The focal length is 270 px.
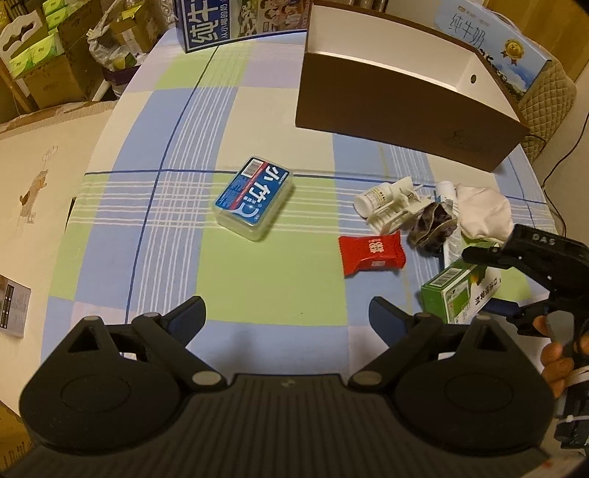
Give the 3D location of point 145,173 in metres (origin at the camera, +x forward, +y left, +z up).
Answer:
(0.310, 0.180, 0.076)

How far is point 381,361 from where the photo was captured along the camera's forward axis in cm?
6.7

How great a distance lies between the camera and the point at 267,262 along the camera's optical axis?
27.7 centimetres

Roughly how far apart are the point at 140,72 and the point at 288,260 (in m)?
0.451

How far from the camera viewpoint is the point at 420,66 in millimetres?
441

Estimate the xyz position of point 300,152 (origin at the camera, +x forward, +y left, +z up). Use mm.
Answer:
(341, -16, 103)

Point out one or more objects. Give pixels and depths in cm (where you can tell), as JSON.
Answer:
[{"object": "blue floss box", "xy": [254, 199], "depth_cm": 27.2}, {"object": "small white bottle", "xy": [376, 197], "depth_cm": 29.2}, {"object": "padded chair", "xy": [545, 103]}, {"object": "brown storage box", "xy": [405, 107], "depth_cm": 29.5}, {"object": "red snack packet", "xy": [372, 254], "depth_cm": 26.1}]

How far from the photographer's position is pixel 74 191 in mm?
594

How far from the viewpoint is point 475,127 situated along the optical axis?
291 millimetres

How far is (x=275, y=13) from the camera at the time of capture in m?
0.427

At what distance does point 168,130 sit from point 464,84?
1.879ft

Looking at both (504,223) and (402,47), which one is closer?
(504,223)

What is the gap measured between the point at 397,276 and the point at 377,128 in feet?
0.649

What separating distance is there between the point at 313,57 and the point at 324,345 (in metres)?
0.298

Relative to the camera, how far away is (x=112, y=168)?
1.015 feet

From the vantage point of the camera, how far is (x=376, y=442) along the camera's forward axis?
0.128ft

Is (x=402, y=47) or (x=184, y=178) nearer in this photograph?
(x=184, y=178)

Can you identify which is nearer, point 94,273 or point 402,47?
point 94,273
